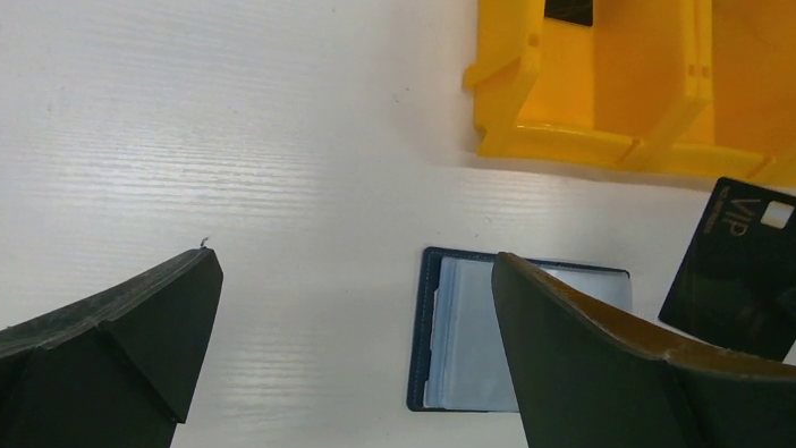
How much more must the gripper move forward for its fingers to be level with the black card located at (764, 250)? Round it. About 5 centimetres, forward only.
Before grasping the black card located at (764, 250), does the gripper need to go left? Write 1 for yes and 0 for no. 0
